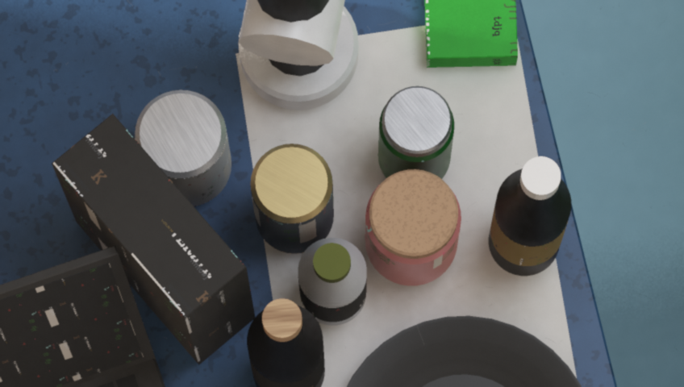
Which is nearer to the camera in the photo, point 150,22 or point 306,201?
point 306,201

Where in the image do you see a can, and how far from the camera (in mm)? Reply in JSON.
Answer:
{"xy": [292, 197], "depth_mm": 2317}

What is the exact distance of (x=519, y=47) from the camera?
2472 mm

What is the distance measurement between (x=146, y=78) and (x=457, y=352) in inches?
13.99

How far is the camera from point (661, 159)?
3188 millimetres

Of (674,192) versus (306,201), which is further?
(674,192)

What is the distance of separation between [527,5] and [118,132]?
3.504 feet

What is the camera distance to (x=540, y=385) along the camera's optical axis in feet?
7.852

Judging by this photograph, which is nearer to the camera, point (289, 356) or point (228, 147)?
point (289, 356)

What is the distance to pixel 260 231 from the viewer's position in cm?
241.4

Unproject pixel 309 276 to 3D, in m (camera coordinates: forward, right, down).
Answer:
(2.323, -0.026, 0.066)

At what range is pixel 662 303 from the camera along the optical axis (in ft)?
10.337

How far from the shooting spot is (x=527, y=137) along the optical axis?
2.454 metres

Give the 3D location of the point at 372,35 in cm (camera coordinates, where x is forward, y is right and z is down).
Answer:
(247.6, 2.6, -13.5)

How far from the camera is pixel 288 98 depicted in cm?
242.9

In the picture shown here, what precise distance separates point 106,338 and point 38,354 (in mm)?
56

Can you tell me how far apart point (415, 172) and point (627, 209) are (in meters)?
0.881

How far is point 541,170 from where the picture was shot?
7.249ft
